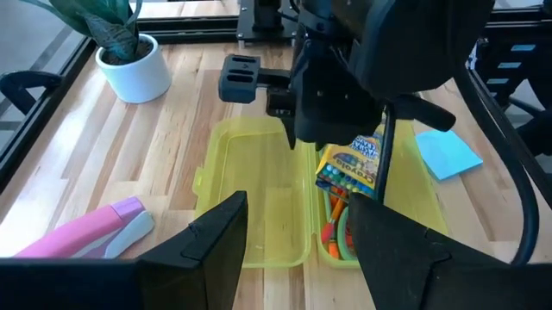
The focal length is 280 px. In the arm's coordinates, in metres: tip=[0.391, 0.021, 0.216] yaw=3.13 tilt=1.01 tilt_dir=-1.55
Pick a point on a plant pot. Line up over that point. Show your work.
Plant pot: pixel (139, 80)
Spot straight below the gripper: below the picture
Error right in the picture ≈ -0.243 m
Error up in the picture ≈ 0.318 m
Picture right, in the arm's axes = (cos(yaw), sin(yaw)) = (cos(3.13), sin(3.13)) = (-1.000, 0.012)
Picture up, in the arm's axes = (-sin(yaw), cos(yaw)) = (-0.012, -1.000)
Move = error right × picture right + error up × picture up = -0.243 × (-1.000, 0.012) + 0.318 × (-0.012, -1.000) = (0.239, -0.321) m
New position = tip + move = (0.391, 0.021) + (0.239, -0.321) = (0.630, -0.300) m
Length of the move = √(0.239² + (-0.321)²) = 0.400 m
Lined up to begin with (within 0.02 m)? 0.400 ≥ 0.02, so no
